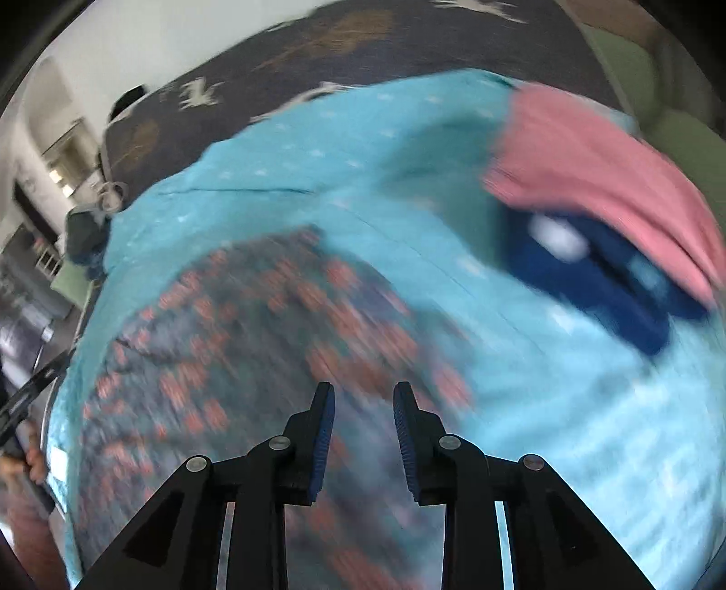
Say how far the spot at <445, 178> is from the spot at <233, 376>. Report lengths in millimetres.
312
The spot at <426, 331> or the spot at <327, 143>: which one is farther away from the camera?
spot at <327, 143>
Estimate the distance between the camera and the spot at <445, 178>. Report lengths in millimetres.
303
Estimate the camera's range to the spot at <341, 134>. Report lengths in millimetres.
459
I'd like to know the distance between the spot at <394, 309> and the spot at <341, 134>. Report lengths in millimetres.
449
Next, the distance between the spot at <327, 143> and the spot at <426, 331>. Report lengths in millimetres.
468
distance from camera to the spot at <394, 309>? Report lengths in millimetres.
189
